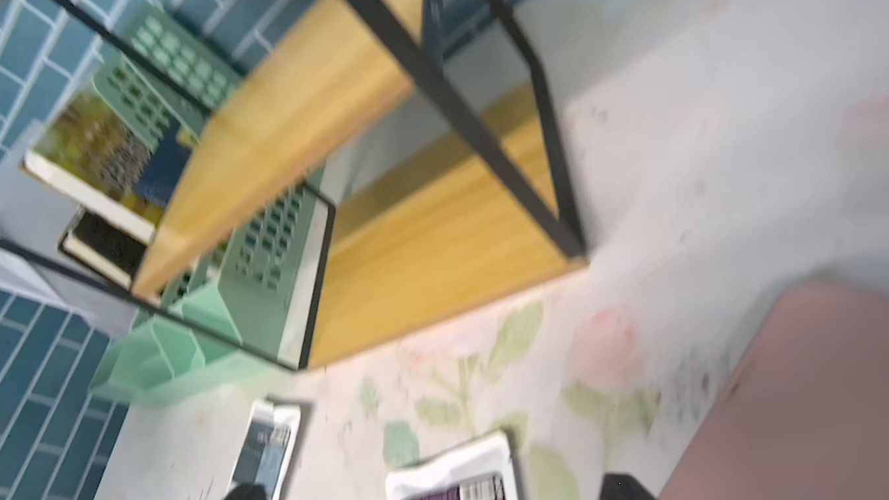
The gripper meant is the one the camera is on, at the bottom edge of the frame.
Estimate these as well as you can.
Question: Align with the pink case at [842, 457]: left or right?
Answer: right

Question: How far must the end effector move forward until its tips are level with the pink case in mm? Leave out the unit.
Answer: 46

